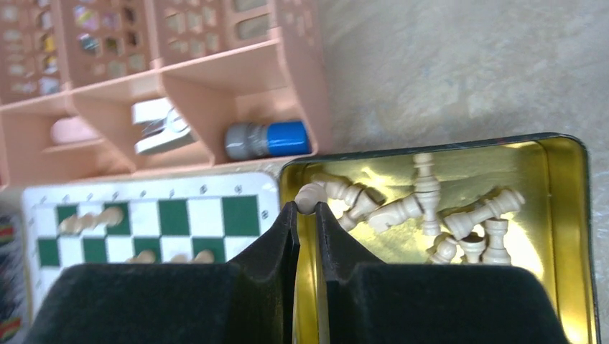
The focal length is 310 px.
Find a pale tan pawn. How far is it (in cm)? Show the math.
Position in the image: (508, 202)
Opposite edges: (450, 229), (521, 195)
Apparent size = sqrt((521 - 450)^2 + (229 - 195)^2) = 79 px
True size: about 4.8 cm
Depth = focal length * true size / apparent size = 310 * 4.8 / 79 = 18.8 cm
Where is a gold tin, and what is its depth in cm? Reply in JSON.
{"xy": [533, 164], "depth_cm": 20.3}
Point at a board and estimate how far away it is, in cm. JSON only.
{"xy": [195, 214], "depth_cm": 29.2}
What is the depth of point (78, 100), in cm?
21.7
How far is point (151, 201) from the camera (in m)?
0.31
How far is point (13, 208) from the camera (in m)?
0.38
